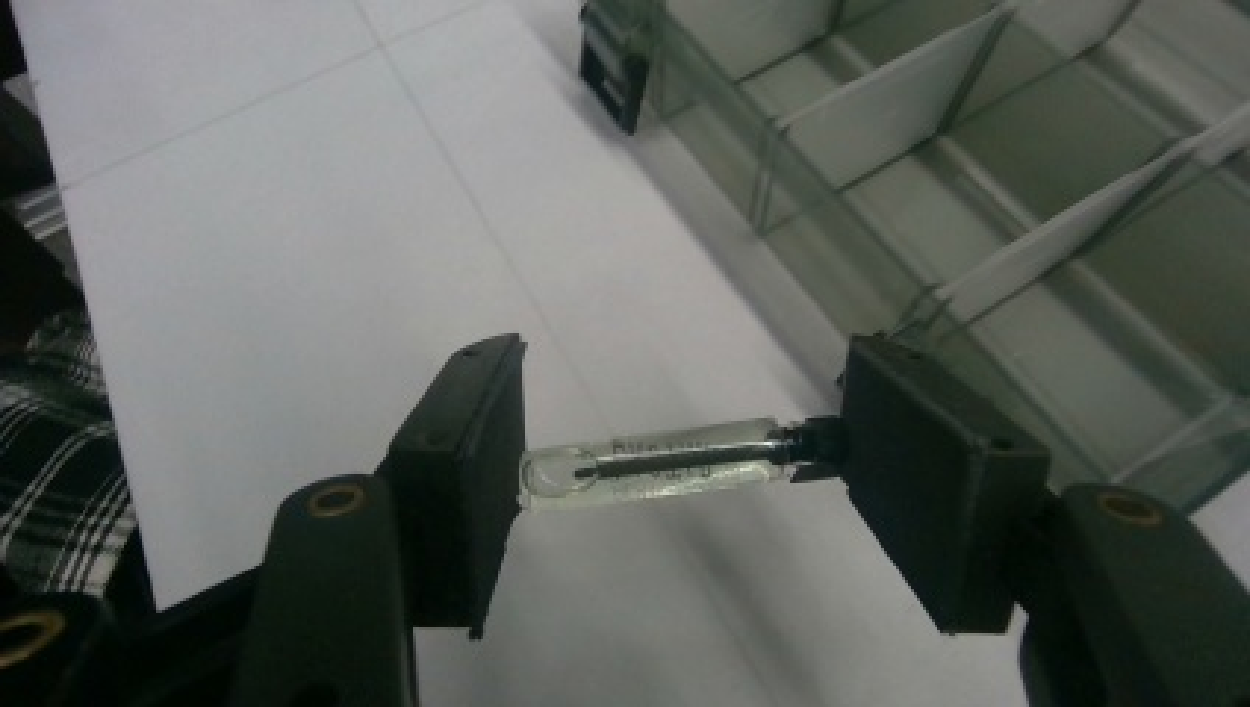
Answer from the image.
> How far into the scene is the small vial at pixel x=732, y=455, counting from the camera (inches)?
3.5 in, roughly.
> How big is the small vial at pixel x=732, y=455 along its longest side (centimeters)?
I make the small vial at pixel x=732, y=455 about 3.8 cm.
